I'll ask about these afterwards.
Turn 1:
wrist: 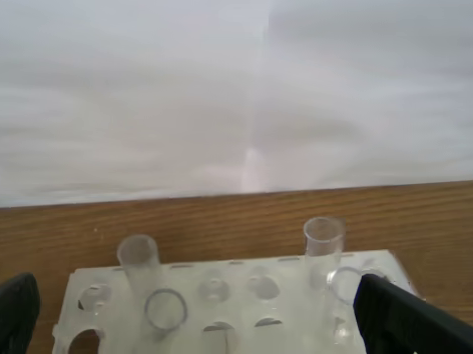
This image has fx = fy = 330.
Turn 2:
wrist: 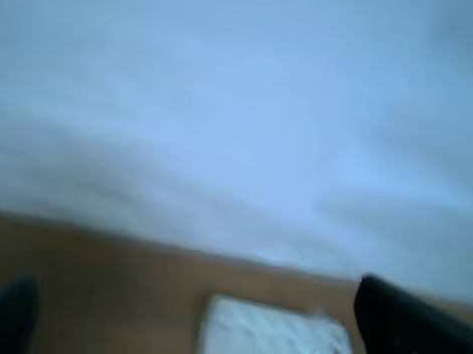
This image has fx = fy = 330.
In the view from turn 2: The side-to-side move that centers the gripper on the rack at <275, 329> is 9.1 centimeters to the right.
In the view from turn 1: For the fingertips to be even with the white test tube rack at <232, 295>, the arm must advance 5.1 centimeters.
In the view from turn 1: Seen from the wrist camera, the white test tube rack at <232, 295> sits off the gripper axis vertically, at 5.4 centimeters down.
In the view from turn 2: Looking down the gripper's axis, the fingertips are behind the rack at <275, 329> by 21.8 centimeters.
